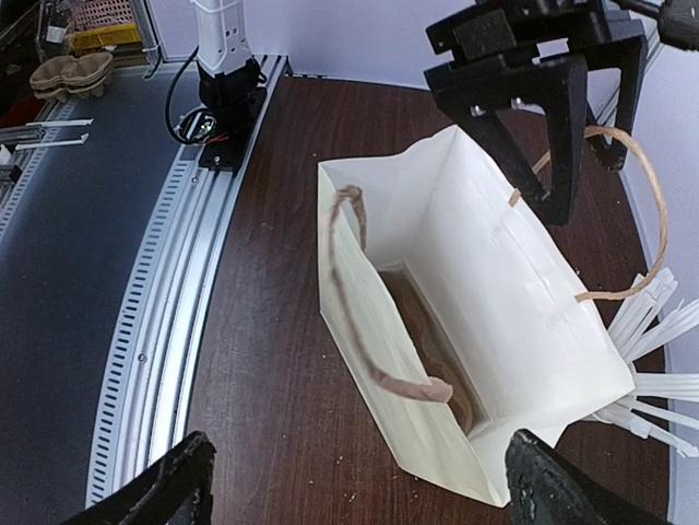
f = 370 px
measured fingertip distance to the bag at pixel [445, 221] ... 25.0 cm.
